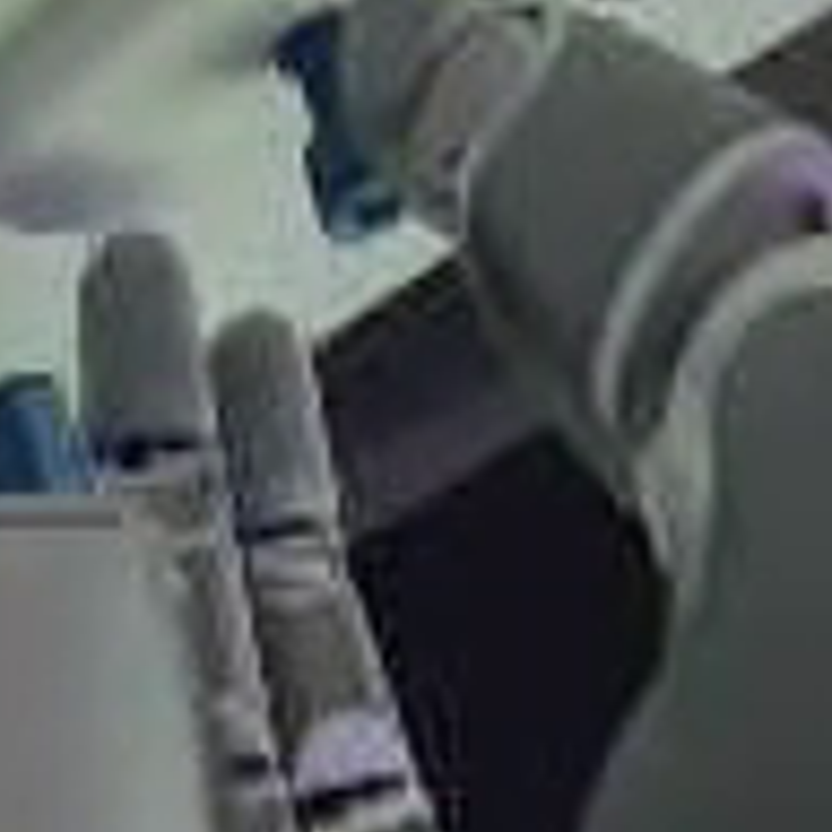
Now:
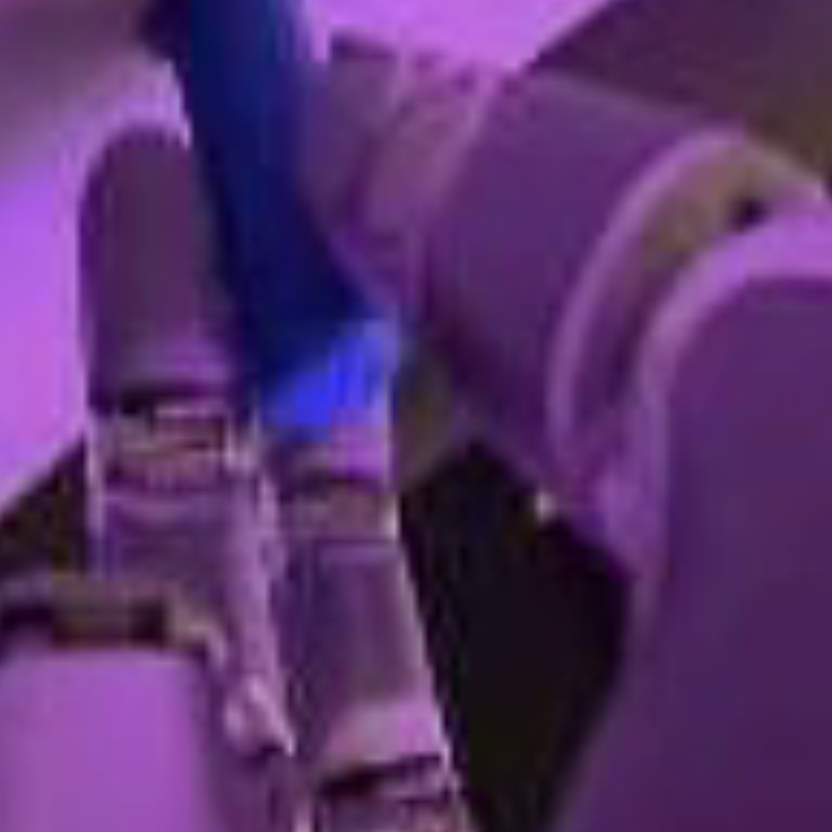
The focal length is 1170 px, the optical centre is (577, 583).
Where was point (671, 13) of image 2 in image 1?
out of view
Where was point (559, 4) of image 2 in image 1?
out of view
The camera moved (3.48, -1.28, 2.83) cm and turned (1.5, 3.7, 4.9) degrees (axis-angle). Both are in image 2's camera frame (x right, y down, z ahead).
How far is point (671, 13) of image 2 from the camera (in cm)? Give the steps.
Match in image 1: out of view, so can't triangulate
Estimated depth: about 24.8 cm
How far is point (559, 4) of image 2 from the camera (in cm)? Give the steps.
Match in image 1: out of view, so can't triangulate
Estimated depth: about 20.6 cm
